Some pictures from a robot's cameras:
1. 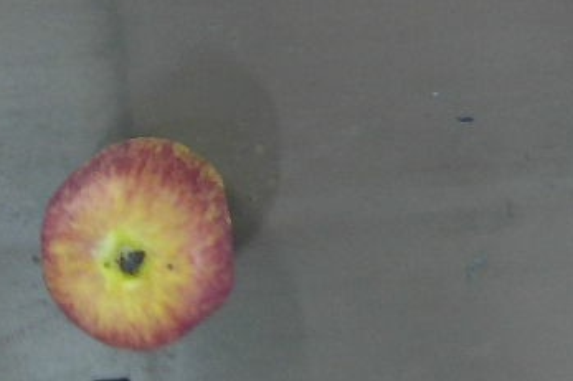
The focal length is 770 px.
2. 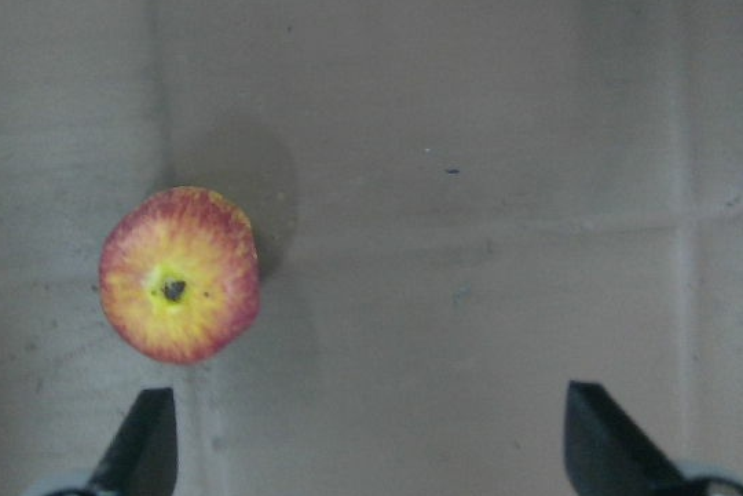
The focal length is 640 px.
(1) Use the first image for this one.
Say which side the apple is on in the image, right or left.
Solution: left
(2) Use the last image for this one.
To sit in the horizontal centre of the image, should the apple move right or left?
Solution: right
